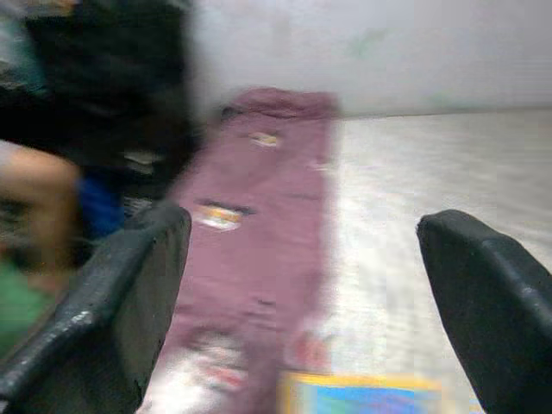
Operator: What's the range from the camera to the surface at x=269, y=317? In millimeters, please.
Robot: Its depth is about 574 mm.
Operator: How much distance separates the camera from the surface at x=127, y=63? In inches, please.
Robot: The depth is 40.4 in.
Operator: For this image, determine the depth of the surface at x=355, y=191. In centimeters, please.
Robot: 94.0 cm, roughly.
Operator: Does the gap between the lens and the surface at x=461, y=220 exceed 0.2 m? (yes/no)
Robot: No
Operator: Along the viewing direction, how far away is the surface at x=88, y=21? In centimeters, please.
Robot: 98.5 cm.
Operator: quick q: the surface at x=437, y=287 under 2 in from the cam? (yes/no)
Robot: No
